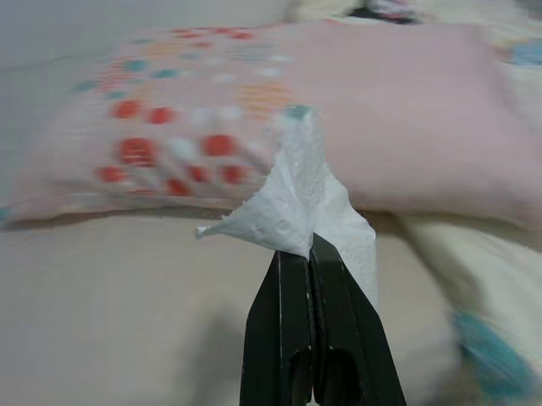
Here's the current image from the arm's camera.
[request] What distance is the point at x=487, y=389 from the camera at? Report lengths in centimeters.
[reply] 33.2
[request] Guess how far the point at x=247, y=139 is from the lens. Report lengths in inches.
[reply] 13.7
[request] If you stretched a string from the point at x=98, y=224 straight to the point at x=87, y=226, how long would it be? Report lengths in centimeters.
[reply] 1.4
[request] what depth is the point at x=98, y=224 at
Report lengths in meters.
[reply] 0.427
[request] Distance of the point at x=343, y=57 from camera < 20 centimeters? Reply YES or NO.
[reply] NO
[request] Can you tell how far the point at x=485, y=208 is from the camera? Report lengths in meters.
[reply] 0.349
